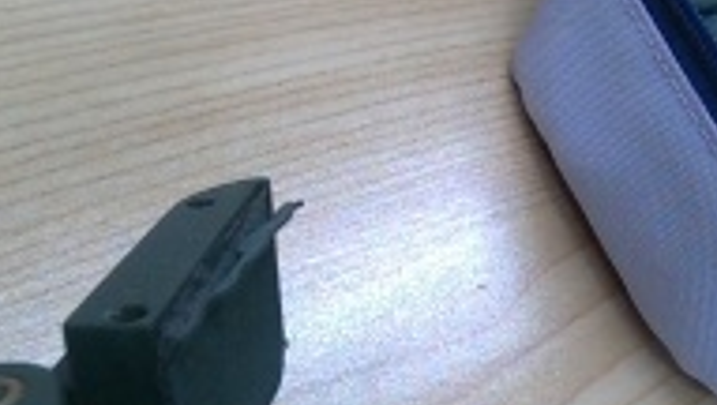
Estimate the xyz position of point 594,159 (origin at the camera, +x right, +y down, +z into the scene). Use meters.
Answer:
(0.044, -0.008, 0.148)

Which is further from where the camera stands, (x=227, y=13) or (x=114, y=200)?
(x=227, y=13)

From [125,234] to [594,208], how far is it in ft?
0.272

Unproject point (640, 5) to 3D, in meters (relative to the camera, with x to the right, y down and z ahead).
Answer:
(0.051, -0.036, 0.144)

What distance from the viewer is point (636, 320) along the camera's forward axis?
152 mm

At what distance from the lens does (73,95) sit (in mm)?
150

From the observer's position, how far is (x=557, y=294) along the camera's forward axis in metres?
0.151

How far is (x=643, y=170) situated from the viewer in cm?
13.9

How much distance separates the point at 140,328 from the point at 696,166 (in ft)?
0.311

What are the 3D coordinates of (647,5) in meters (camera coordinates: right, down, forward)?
(0.052, -0.036, 0.143)

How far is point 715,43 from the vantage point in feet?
0.433

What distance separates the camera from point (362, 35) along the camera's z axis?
0.172 meters

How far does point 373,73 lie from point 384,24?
0.044 ft

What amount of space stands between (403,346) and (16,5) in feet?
0.301

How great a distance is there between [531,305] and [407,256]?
0.025 meters

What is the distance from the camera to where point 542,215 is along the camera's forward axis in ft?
0.523

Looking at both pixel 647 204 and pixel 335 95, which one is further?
pixel 335 95

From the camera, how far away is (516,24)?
0.603 feet

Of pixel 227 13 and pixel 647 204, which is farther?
pixel 227 13

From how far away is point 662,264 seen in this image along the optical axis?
0.451ft
